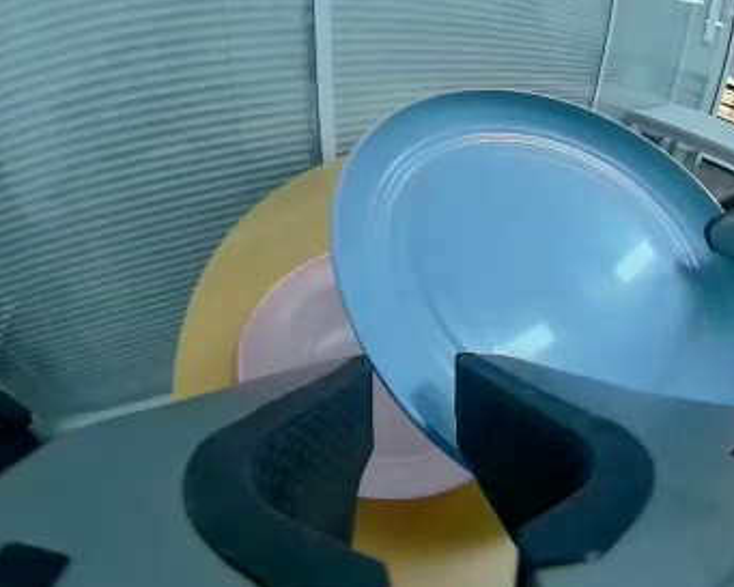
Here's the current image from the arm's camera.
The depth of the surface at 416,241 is 144 millimeters.
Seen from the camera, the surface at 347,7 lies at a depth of 493 millimeters.
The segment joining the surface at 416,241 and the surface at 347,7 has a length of 651 millimeters.
